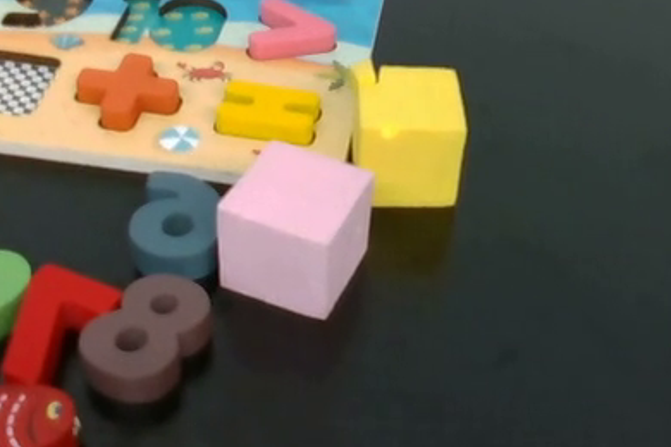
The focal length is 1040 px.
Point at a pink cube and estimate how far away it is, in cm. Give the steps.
Pixel: (295, 217)
Opposite edges: (266, 302), (317, 154)
Apparent size = sqrt((317 - 266)^2 + (302 - 154)^2) = 157 px
Physical size ≈ 3.7 cm
Distance from the camera = focal length * physical size / apparent size = 1040 * 3.7 / 157 = 24.5 cm
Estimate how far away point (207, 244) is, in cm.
24.1
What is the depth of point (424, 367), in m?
0.24
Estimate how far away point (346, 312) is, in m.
0.25
